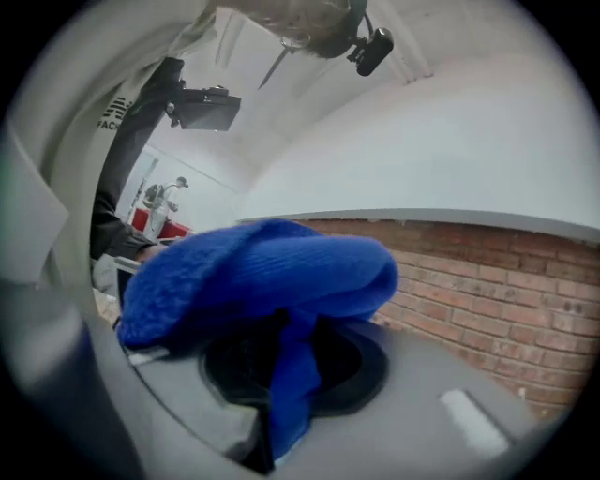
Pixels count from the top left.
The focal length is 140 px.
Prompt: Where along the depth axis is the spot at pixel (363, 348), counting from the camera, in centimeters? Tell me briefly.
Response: Along the camera's viewing axis, the spot at pixel (363, 348) is 5.3 cm out.

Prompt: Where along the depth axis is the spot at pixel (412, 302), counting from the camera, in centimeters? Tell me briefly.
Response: Along the camera's viewing axis, the spot at pixel (412, 302) is 44.8 cm out.

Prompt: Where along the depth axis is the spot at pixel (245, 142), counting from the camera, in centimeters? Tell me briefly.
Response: Along the camera's viewing axis, the spot at pixel (245, 142) is 290.3 cm out.

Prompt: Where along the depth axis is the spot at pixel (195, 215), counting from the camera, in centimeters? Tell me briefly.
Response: Along the camera's viewing axis, the spot at pixel (195, 215) is 285.7 cm out.

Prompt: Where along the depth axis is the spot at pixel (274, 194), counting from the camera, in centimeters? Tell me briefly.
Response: Along the camera's viewing axis, the spot at pixel (274, 194) is 175.9 cm out.

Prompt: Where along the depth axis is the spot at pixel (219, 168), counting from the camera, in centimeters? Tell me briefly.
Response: Along the camera's viewing axis, the spot at pixel (219, 168) is 308.5 cm out.

